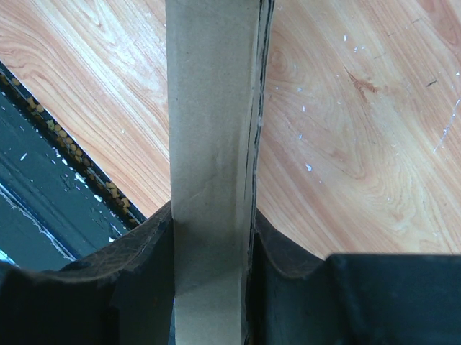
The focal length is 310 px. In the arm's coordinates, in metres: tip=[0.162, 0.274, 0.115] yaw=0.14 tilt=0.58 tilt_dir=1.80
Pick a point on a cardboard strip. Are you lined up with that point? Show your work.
Cardboard strip: pixel (217, 29)
Going straight down, the gripper lands at: (211, 207)
Offset right in the picture: about 0.007 m
Offset up in the picture: about 0.075 m
Picture right, in the arm's axes = (cos(yaw), sin(yaw)) = (cos(0.14), sin(0.14)) = (0.990, 0.140)
Picture up, in the arm's axes = (-sin(yaw), cos(yaw)) = (-0.140, 0.990)
Move = offset right * picture right + offset up * picture up = 0.007 * (0.990, 0.140) + 0.075 * (-0.140, 0.990) = (-0.004, 0.075) m
Target = tip + move = (0.162, 0.274) + (-0.004, 0.075) = (0.158, 0.349) m
Distance to move = sqrt((-0.004)^2 + 0.075^2) = 0.075 m
Lined up (within 0.02 m)? 0.075 >= 0.02, so no
